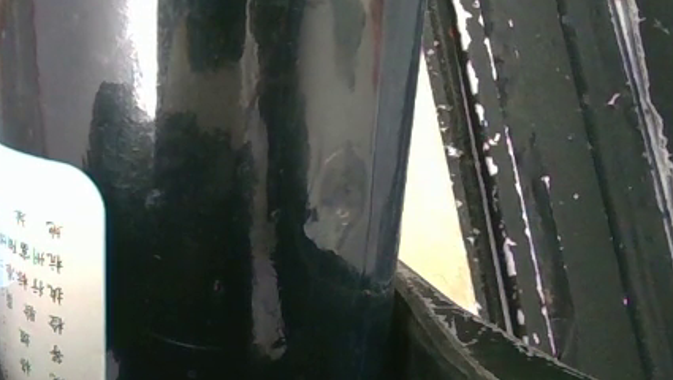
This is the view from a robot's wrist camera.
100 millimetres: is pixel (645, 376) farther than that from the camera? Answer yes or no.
Yes
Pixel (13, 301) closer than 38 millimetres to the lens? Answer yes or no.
No
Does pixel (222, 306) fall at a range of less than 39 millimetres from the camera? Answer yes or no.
No
